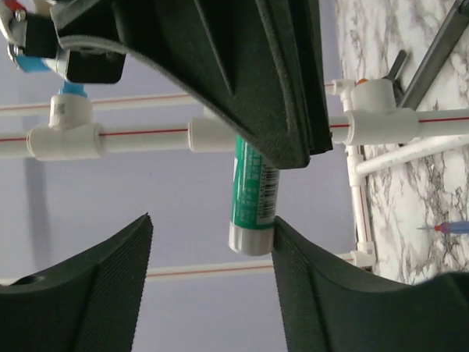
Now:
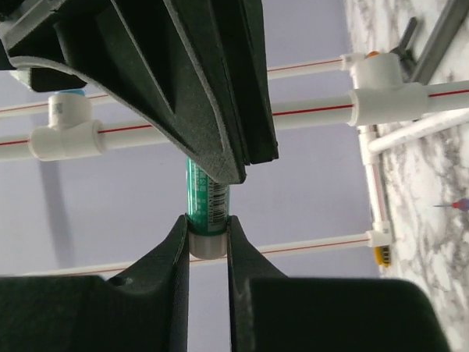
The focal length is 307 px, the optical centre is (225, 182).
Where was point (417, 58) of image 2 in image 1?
[405, 87]
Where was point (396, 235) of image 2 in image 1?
[378, 256]
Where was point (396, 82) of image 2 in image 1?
[390, 106]
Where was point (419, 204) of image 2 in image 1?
[403, 226]
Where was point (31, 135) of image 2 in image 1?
[30, 133]
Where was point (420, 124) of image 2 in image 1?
[406, 149]
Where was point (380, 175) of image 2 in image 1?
[366, 196]
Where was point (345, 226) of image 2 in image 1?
[330, 246]
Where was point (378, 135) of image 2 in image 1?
[365, 158]
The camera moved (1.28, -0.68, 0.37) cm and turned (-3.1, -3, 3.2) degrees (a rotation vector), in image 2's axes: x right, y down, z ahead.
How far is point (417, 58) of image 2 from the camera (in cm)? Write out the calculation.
In image 1: (405, 87)
Lens distortion: small
With the camera's turn undone = (405, 87) rotated by (3.1, 3, -3.2) degrees = (425, 54)
Disparity in x = 425 - 417 = 8 px, too small to triangulate
Depth ≈ 45.5 cm
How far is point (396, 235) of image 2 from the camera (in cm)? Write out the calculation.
In image 1: (378, 256)
Lens distortion: small
With the camera's turn undone = (378, 256) rotated by (3.1, 3, -3.2) degrees = (400, 231)
Disparity in x = 400 - 396 = 4 px, too small to triangulate
Depth ≈ 60.3 cm
